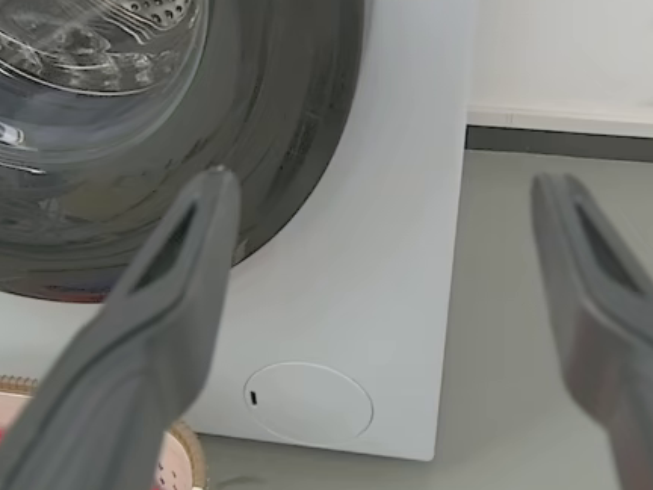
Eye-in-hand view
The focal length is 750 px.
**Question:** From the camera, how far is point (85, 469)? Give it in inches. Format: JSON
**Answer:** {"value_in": 2.9}

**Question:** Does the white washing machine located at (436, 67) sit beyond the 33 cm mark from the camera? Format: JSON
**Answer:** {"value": true}

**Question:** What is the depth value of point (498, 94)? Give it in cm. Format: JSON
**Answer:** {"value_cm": 107.8}

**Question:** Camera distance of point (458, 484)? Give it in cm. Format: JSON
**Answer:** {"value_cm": 70.6}

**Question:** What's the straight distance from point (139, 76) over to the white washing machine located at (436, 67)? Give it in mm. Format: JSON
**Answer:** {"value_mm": 219}

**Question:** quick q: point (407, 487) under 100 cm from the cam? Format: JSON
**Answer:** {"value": true}

